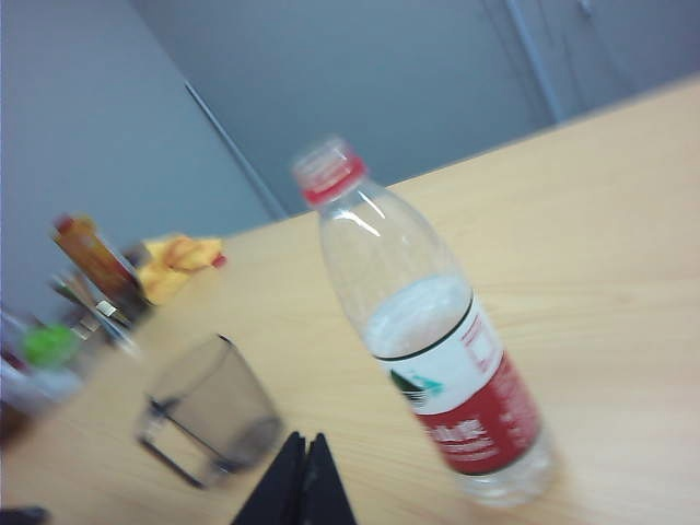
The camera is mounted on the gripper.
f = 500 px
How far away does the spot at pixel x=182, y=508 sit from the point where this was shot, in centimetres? 44 centimetres.
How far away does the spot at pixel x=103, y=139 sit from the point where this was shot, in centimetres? 219 centimetres.
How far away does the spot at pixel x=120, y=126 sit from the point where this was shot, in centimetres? 226 centimetres.
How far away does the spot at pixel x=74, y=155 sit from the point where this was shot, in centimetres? 209 centimetres.
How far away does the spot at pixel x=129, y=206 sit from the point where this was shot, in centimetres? 223 centimetres.
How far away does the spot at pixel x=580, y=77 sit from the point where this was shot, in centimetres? 172 centimetres.
